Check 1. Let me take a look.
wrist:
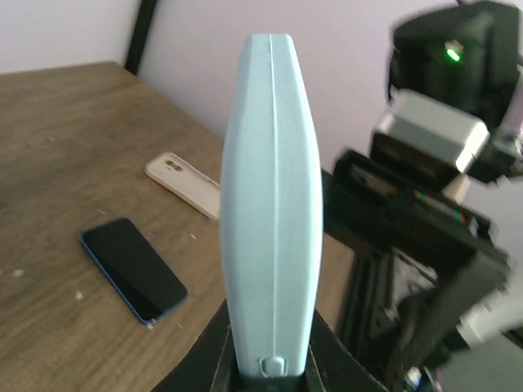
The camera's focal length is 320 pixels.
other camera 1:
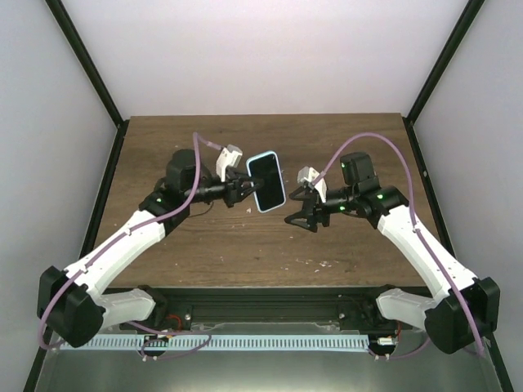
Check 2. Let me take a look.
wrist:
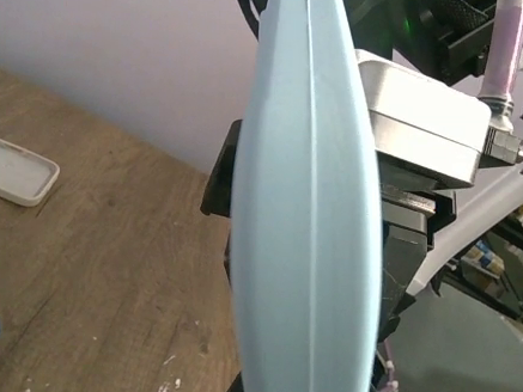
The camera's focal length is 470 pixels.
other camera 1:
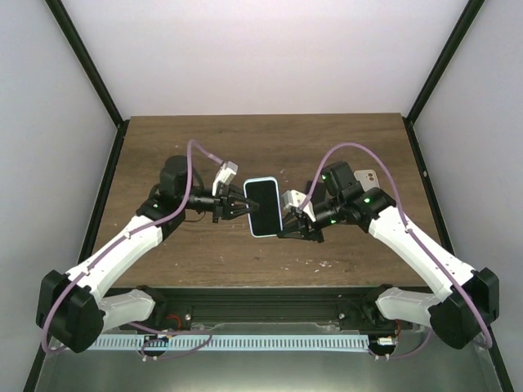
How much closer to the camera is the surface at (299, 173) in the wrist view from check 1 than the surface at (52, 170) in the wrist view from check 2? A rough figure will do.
49 centimeters.
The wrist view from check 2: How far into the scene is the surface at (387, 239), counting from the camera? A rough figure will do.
18 centimeters.
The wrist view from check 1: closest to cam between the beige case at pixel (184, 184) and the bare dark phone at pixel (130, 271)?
The bare dark phone.
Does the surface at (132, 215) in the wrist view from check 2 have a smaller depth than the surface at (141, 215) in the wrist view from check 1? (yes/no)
No.
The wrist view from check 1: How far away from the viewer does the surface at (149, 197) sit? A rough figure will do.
51 centimeters.
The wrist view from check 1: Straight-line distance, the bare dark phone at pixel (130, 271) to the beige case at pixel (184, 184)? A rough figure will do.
20 centimeters.
